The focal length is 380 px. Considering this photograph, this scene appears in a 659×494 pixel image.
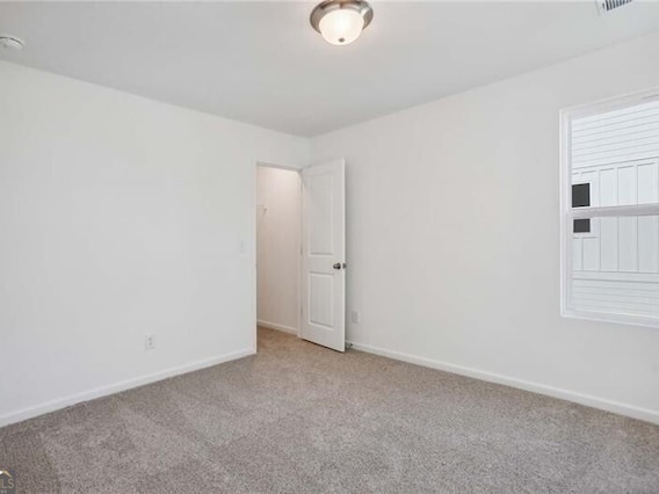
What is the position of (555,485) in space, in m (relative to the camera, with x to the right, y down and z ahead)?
(1.07, 1.13, 1.85)

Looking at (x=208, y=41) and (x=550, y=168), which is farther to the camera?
(x=550, y=168)

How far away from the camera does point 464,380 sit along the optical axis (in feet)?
10.4

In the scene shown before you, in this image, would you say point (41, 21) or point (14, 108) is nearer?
point (41, 21)

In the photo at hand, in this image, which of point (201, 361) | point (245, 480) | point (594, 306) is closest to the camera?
point (245, 480)

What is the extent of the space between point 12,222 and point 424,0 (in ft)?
9.34

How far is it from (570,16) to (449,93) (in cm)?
110

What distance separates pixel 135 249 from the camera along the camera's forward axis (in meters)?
3.04

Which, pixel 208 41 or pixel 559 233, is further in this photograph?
pixel 559 233

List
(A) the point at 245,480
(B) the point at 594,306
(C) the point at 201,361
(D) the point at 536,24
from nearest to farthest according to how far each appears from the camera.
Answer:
(A) the point at 245,480
(D) the point at 536,24
(B) the point at 594,306
(C) the point at 201,361

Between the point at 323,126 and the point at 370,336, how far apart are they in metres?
2.28

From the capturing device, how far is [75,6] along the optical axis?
192cm

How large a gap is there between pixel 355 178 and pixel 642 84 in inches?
92.2

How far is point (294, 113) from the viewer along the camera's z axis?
3.59 m

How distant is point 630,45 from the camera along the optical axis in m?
2.50

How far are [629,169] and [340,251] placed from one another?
2412mm

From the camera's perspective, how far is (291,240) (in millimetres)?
4902

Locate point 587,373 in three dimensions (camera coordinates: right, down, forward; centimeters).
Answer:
(177, 87, 269)

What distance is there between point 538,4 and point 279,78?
1.68 metres

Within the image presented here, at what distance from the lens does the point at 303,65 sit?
2.64 m

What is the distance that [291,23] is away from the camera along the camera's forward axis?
214 centimetres

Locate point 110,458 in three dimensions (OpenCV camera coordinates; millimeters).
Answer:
(-1182, 1143, 2006)

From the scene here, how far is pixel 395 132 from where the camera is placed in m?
3.72
